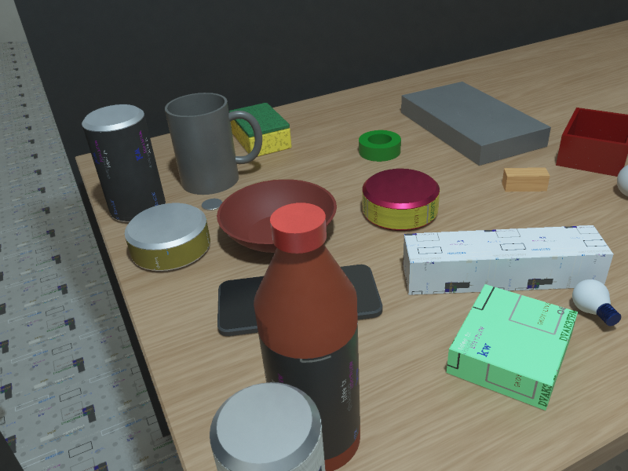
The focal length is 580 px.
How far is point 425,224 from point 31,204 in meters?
1.905

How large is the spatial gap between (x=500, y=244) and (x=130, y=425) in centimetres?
104.1

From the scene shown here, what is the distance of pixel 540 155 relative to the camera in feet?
2.449

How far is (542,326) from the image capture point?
1.495 ft

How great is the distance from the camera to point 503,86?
945 mm

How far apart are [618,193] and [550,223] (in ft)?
0.356

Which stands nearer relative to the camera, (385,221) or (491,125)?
(385,221)

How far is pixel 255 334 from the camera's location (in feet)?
1.671

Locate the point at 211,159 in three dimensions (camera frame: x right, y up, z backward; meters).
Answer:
(-0.123, 0.091, -0.691)

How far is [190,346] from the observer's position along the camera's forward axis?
1.646 feet

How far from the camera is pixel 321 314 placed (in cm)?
31.9

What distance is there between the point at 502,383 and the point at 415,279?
0.128 meters

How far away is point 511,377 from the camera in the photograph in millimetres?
425

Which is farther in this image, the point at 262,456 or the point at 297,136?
the point at 297,136

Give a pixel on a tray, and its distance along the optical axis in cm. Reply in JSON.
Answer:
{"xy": [593, 149], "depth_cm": 68.7}

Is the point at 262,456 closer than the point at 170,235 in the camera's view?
Yes

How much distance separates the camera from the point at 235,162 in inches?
28.69

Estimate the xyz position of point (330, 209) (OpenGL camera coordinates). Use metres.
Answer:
(0.017, 0.028, -0.622)
